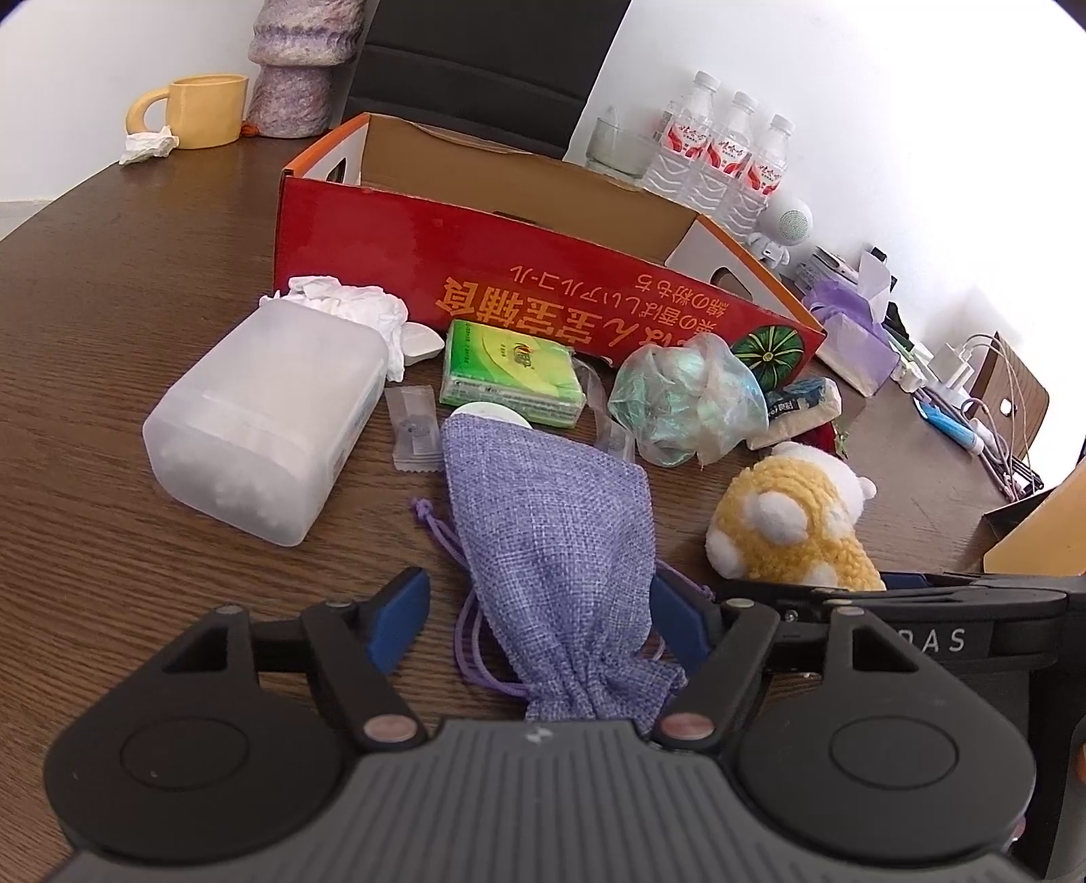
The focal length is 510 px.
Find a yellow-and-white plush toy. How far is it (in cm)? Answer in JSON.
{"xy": [786, 516], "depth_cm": 18.8}
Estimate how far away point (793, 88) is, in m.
0.512
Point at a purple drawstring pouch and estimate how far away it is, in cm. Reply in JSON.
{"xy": [552, 516], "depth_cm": 16.3}
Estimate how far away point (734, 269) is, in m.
0.390
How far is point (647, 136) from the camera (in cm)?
57.9
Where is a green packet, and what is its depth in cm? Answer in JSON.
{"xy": [522, 372], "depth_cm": 23.5}
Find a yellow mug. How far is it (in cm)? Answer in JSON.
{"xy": [205, 109], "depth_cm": 34.7}
